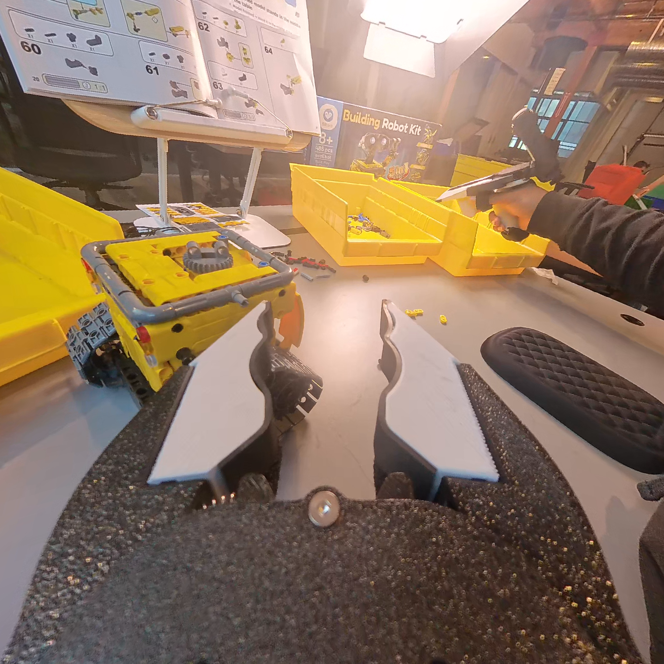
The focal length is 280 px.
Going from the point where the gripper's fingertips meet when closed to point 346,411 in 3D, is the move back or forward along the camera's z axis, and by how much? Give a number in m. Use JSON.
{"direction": "forward", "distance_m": 0.090}

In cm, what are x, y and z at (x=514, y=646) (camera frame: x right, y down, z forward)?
(2.5, 4.3, 3.8)

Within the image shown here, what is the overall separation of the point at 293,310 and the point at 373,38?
2.478ft

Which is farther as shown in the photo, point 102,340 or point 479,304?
point 479,304

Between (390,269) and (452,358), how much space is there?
425mm

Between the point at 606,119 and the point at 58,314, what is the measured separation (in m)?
7.372

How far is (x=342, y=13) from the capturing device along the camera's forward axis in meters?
0.566

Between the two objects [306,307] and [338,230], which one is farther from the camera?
[338,230]

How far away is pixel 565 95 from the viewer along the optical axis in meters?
4.618

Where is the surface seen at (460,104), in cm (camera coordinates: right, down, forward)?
(32.4, -57.4, 70.2)

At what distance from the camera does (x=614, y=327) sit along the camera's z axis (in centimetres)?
46.5

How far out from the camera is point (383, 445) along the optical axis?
0.075 meters

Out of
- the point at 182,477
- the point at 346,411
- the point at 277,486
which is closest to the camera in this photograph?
the point at 182,477

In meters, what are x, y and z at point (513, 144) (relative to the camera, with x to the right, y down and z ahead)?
(2.588, -2.677, 3.975)

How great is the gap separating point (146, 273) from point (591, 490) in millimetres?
350

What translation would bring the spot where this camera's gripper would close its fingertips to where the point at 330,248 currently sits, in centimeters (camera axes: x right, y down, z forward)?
(-0.2, -13.3, 33.8)

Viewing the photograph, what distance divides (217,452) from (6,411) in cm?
23.7

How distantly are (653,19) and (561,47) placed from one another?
5.683 feet

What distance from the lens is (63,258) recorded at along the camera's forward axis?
27.7 centimetres

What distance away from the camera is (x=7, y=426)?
0.184 meters

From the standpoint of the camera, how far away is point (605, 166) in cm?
256.2

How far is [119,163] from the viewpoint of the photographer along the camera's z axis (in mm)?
1686

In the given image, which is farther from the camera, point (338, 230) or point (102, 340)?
point (338, 230)

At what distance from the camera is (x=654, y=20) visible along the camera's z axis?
392.1 centimetres

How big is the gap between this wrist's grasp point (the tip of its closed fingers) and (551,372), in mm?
288

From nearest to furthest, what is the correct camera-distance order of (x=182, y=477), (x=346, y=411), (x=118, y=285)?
(x=182, y=477)
(x=118, y=285)
(x=346, y=411)

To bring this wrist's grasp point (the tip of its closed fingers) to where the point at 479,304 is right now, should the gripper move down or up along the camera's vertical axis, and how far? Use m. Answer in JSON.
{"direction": "up", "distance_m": 0.030}
